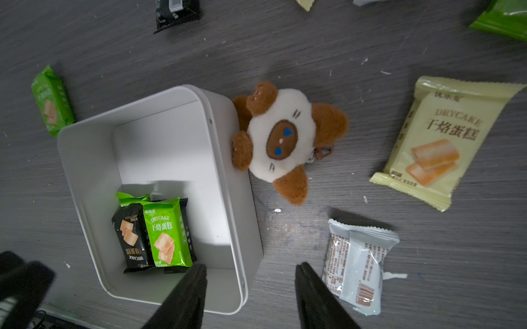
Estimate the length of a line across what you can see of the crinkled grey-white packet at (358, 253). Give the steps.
Actual span ≈ 7.0 cm
Edges: (349, 303), (364, 226)
Span in the image = √((364 - 349)² + (303 - 226)²) = 78 px
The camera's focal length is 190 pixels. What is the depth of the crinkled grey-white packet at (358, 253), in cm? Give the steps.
Distance = focal length × actual span / span in the image = 190 × 7.0 / 78 = 17.1 cm
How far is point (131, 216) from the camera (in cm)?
21.5
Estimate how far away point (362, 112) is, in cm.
15.4
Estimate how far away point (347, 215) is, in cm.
17.3
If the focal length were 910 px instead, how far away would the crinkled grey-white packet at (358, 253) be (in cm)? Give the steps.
Distance = focal length × actual span / span in the image = 910 × 7.0 / 78 = 81.7 cm
